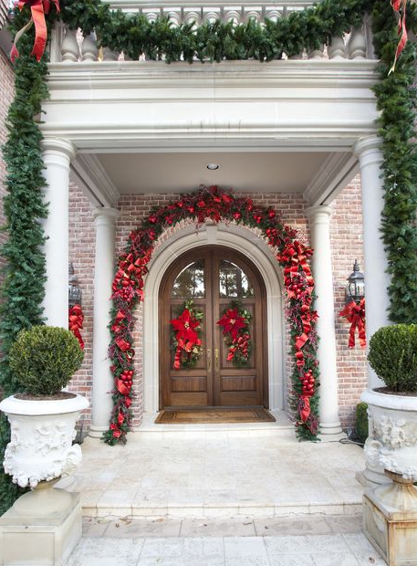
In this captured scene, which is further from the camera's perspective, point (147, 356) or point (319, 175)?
point (147, 356)

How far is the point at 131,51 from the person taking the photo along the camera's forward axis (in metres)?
3.69

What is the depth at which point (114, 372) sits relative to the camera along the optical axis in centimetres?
569

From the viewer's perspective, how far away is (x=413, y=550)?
283 centimetres

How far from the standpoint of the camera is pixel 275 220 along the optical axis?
19.2 feet

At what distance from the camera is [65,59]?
386 cm

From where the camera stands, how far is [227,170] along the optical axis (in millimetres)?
5329

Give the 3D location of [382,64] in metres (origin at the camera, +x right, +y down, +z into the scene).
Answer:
(1.57, -1.97, 3.68)

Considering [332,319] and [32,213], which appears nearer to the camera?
[32,213]

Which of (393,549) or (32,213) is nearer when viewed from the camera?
(393,549)

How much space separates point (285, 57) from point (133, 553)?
5353 mm

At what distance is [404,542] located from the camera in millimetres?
2836

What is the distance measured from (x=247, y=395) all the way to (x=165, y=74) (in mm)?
4888

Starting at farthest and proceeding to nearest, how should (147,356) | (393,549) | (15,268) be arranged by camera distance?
1. (147,356)
2. (15,268)
3. (393,549)

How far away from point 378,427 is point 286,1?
3.84 m

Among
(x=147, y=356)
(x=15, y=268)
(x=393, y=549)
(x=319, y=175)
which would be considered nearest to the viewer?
(x=393, y=549)

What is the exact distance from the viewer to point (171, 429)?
573 centimetres

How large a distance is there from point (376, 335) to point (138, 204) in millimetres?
4119

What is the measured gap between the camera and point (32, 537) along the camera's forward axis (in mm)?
2877

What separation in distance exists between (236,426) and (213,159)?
11.6 feet

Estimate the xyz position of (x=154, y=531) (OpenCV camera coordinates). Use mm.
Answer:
(-426, 1976, 3377)

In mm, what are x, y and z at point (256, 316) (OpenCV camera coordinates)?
(793, 542, 6820)

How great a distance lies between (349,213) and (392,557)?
4.62 metres
